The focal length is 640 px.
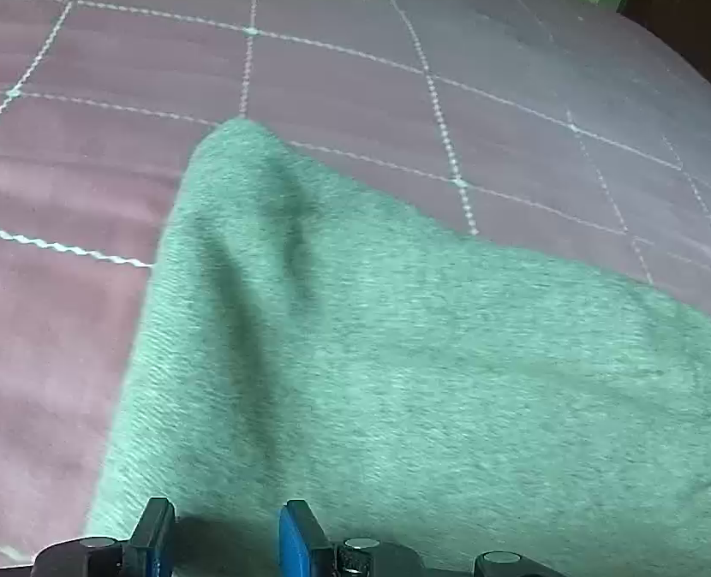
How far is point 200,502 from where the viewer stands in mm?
179

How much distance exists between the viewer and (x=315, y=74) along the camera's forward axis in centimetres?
48.4

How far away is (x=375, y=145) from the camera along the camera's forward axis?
0.43m

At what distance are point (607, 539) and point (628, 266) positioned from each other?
252mm

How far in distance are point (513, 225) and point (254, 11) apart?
313 millimetres

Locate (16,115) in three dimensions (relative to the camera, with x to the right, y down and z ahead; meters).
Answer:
(-0.197, -0.109, 0.340)

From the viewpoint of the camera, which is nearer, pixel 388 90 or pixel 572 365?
pixel 572 365

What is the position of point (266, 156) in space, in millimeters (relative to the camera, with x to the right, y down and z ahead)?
(-41, -63, 302)

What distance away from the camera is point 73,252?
10.72 inches

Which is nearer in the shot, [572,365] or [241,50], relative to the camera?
[572,365]

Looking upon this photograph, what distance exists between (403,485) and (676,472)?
0.13 meters

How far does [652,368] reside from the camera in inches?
11.36

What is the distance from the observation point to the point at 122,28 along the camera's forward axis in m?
0.45

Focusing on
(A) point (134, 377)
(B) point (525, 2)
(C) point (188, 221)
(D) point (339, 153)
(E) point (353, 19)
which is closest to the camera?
(A) point (134, 377)

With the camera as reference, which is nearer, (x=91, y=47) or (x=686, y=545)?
(x=686, y=545)

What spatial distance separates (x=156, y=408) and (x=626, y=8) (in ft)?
8.80

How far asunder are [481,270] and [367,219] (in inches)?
2.33

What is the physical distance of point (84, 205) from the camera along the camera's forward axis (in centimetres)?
29.8

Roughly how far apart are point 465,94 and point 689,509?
405mm

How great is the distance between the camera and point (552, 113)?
0.59m

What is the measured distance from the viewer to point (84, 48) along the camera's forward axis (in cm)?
41.9

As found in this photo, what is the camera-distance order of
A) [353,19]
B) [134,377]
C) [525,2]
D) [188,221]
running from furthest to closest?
[525,2] → [353,19] → [188,221] → [134,377]

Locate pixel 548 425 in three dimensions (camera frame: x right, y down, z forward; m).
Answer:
(0.081, 0.054, 0.254)
